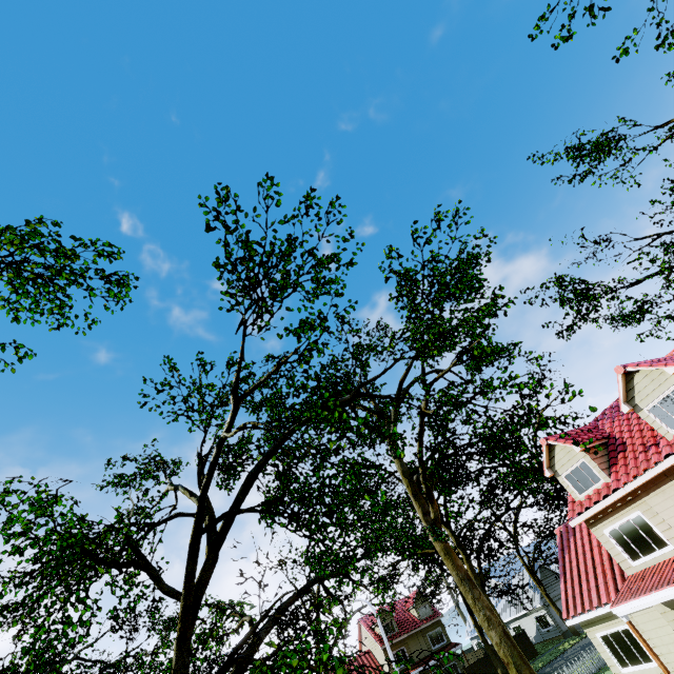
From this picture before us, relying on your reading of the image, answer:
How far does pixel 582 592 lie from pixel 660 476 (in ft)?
27.1

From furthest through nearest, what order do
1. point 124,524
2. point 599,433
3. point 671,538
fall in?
point 599,433 > point 671,538 > point 124,524

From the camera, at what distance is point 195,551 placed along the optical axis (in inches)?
275

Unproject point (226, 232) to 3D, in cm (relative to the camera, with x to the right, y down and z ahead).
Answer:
(-191, -182, 586)

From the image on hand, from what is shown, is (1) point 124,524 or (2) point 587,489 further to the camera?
(2) point 587,489

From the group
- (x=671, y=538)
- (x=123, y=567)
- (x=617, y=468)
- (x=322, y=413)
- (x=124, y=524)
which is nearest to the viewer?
(x=322, y=413)

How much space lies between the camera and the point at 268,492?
1121cm

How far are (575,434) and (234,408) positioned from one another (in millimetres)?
17113

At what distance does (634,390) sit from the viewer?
43.0ft

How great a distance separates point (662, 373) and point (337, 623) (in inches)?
556

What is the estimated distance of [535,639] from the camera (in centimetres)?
3959

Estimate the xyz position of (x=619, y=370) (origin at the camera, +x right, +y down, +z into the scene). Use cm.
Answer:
(1110, 130, 1323)

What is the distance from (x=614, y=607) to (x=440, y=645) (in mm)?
35247

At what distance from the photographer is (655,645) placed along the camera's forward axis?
13789 millimetres

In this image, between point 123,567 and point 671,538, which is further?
point 671,538

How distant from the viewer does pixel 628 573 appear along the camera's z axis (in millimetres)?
13719

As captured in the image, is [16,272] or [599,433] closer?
[16,272]

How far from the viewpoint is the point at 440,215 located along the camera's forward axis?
18484mm

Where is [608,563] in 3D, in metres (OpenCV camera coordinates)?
(12.60, 10.54, 15.66)

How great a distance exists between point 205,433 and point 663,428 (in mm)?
16013

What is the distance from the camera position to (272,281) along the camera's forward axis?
21.6 ft

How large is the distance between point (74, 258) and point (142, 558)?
38.8 feet

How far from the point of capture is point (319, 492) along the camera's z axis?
8.09 meters
